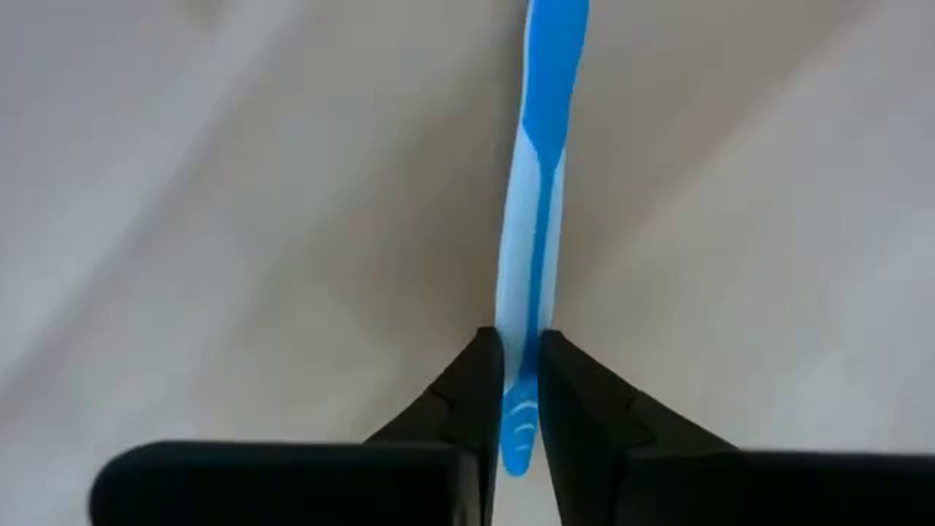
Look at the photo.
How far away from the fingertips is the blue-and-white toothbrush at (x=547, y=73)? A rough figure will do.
6 cm
